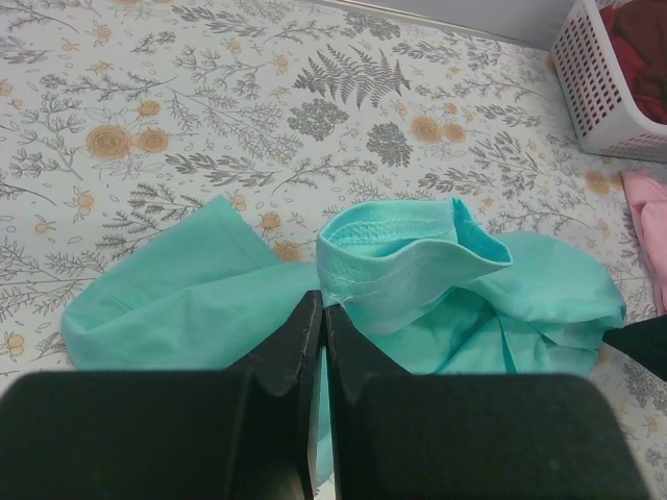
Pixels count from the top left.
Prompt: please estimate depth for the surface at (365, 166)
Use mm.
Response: 466 millimetres

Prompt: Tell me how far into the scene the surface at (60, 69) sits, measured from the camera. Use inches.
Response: 16.1 inches

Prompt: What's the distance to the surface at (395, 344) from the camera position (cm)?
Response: 37.6 centimetres

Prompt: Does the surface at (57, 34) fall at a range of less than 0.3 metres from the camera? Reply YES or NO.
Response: NO

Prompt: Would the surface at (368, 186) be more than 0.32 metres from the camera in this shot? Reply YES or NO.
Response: YES

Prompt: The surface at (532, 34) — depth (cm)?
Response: 63.3 centimetres

